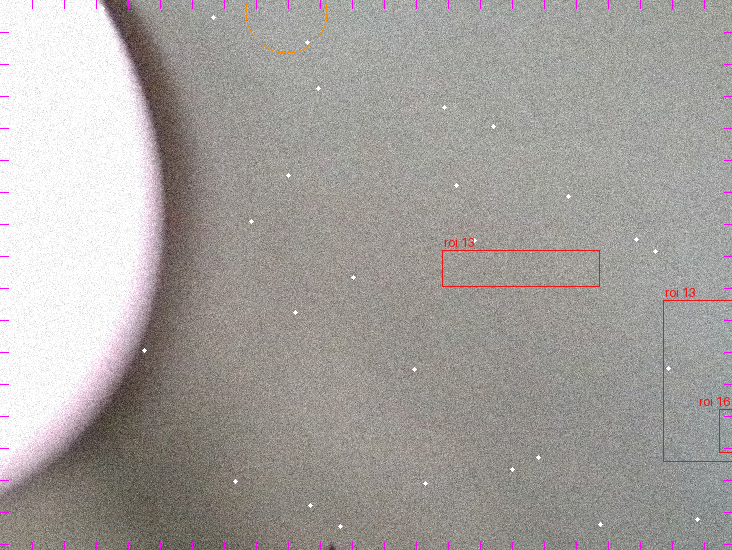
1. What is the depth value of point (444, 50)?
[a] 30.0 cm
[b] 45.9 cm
a
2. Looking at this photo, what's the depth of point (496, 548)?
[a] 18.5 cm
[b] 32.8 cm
b
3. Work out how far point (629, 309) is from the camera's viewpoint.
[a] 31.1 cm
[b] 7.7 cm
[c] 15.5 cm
a
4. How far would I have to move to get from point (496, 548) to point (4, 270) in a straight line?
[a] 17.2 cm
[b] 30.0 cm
a
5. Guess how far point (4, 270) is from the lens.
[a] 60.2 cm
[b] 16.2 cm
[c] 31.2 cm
c
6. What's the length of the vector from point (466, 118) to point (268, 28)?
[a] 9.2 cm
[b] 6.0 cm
b
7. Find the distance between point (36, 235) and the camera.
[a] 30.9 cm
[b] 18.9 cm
a
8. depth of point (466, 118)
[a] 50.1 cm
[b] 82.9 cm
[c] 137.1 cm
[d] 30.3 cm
d
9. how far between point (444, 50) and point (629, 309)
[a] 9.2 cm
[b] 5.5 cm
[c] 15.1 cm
a
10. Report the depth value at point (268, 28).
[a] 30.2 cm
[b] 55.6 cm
a
